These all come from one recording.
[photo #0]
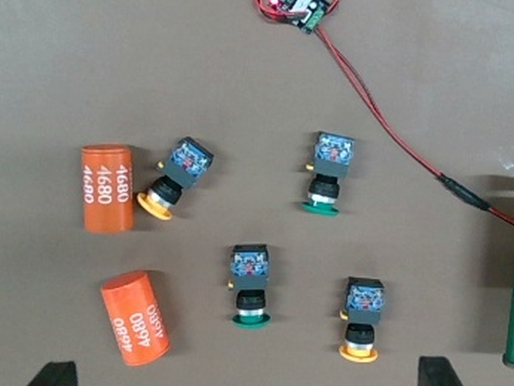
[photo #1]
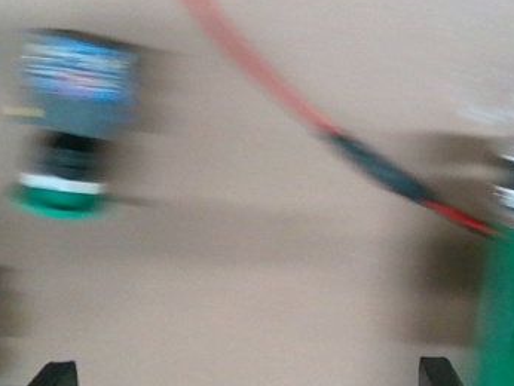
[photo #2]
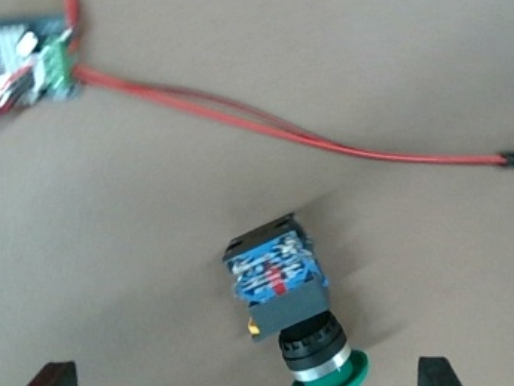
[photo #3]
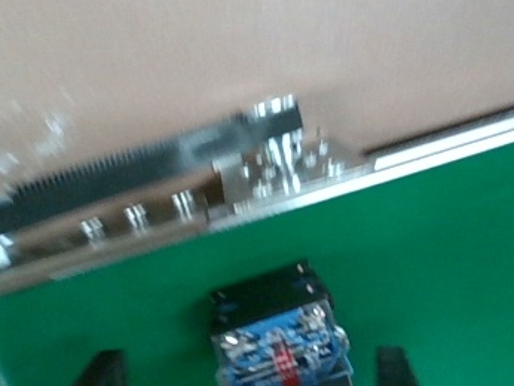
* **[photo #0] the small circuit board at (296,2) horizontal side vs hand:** right
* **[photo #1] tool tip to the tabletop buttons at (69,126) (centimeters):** 13.3
